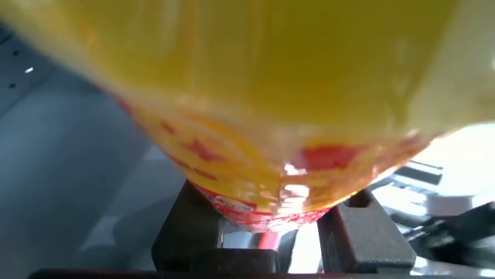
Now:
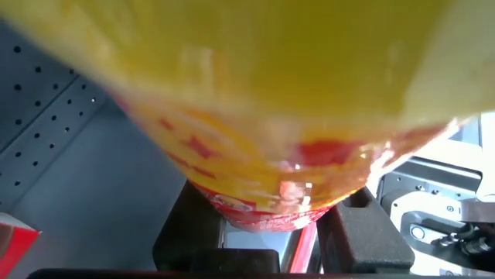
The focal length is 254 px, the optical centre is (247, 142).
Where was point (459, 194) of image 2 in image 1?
[424, 189]
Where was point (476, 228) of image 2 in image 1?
[442, 221]
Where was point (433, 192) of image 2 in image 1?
[401, 186]
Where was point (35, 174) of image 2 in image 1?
out of view
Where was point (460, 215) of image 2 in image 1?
[425, 208]
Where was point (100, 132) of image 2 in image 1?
[36, 105]
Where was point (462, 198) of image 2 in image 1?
[427, 193]
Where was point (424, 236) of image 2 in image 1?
hidden
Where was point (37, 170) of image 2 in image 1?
out of view
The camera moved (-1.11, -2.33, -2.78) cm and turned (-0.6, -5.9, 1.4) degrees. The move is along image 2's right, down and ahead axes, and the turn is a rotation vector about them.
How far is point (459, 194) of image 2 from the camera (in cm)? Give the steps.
In image 1: (424, 189)
Lens distortion: small
With the camera's turn undone = (424, 189) rotated by (0.6, 5.9, -1.4) degrees = (467, 185)
Disparity in y = 185 - 194 = -9 px, too small to triangulate
Depth by eye ~ 39.2 cm
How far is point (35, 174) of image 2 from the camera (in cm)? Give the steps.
In image 1: out of view, so can't triangulate
Depth by eye ~ 26.4 cm
